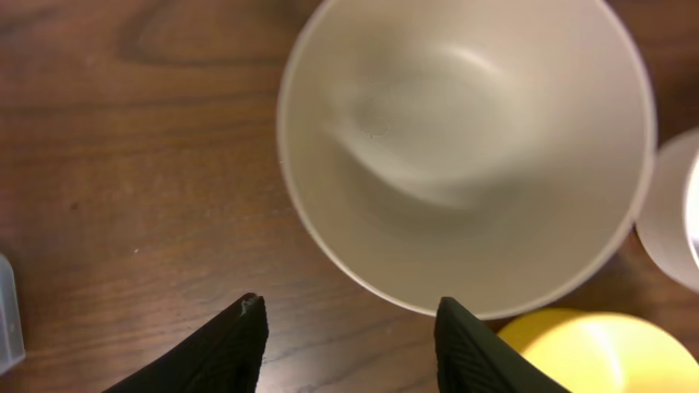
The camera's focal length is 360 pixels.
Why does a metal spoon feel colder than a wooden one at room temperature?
Metal conducts heat away from your hand faster than wood does.
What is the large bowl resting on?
The large bowl is resting on a dark brown wood-grain surface.
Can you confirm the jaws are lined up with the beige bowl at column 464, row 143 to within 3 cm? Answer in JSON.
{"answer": false}
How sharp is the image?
Somewhat soft and slightly blurry.
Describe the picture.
A large beige bowl sits on a dark wood-grain surface, with yellow and white items partly visible at the right and two black gripper fingers at the bottom.
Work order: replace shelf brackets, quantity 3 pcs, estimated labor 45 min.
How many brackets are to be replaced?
3 pcs
